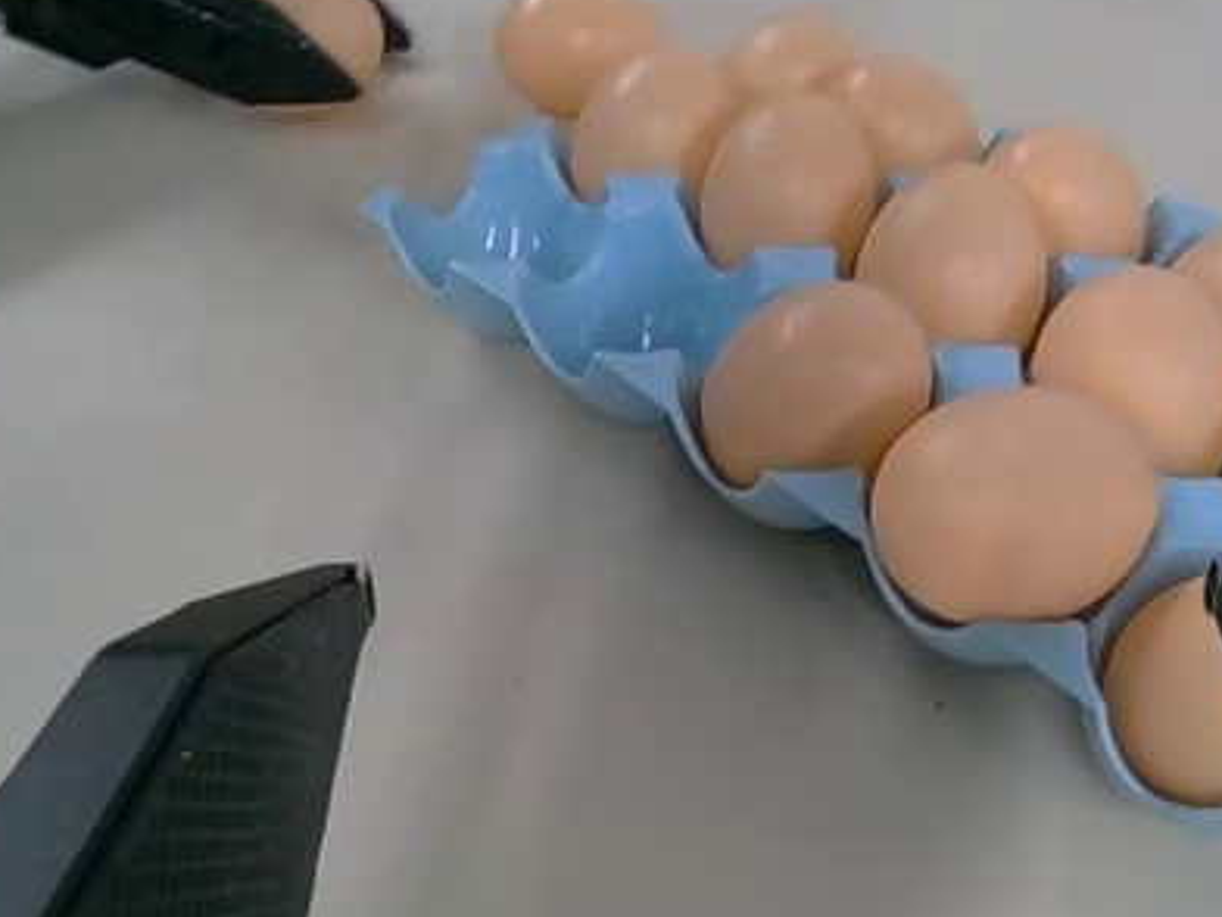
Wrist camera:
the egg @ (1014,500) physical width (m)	0.05
